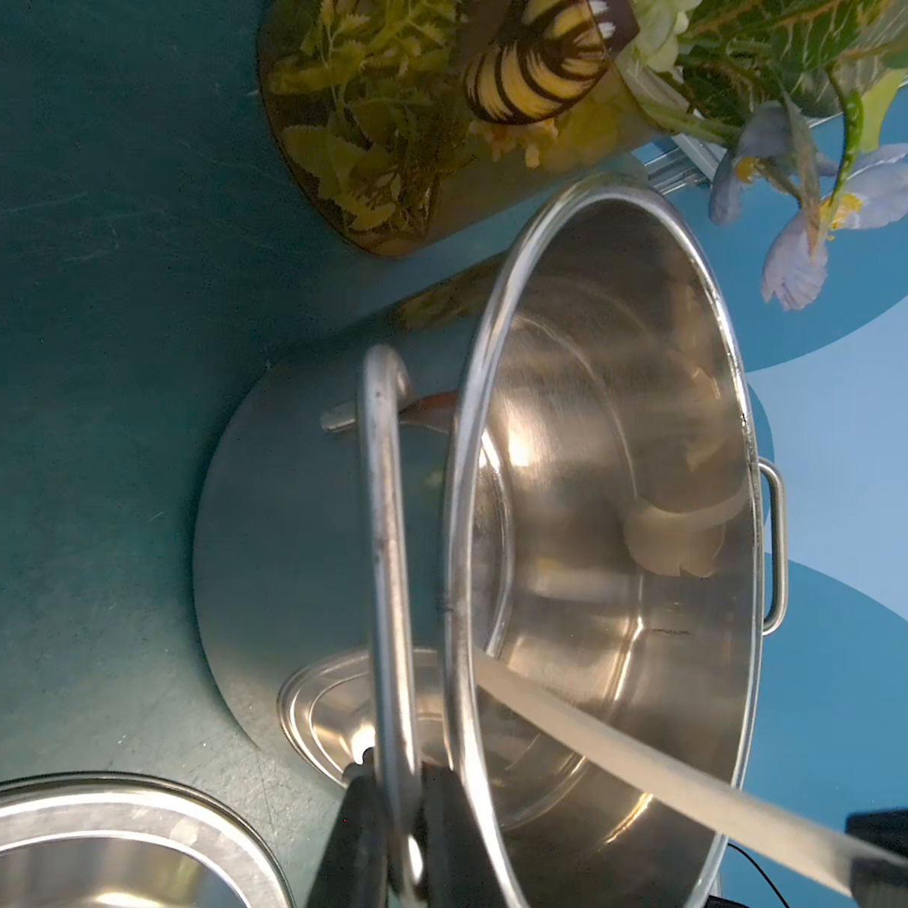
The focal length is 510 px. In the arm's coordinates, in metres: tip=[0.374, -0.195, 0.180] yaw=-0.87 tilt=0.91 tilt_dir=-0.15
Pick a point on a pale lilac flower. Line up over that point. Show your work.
Pale lilac flower: at (825, 211)
Where the gripper would land: (414, 757)
Offset right in the image ≈ 0.174 m
Offset up in the image ≈ 0.150 m
Image right, in the arm's axes = (cos(yaw), sin(yaw)) = (cos(-0.87), sin(-0.87)) = (0.645, -0.764)
Image up, in the arm's axes = (-sin(yaw), cos(yaw)) = (0.764, 0.645)
Move = offset right × image right + offset up × image up = 0.174 × (0.645, -0.764) + 0.150 × (0.764, 0.645) = (0.227, -0.036) m
Target = tip + move = (0.374, -0.195) + (0.227, -0.036) = (0.601, -0.231) m
Distance to move = √(0.227² + (-0.036)²) = 0.230 m
Lined up already (within 0.02 m)? 0.230 ≥ 0.02, so no
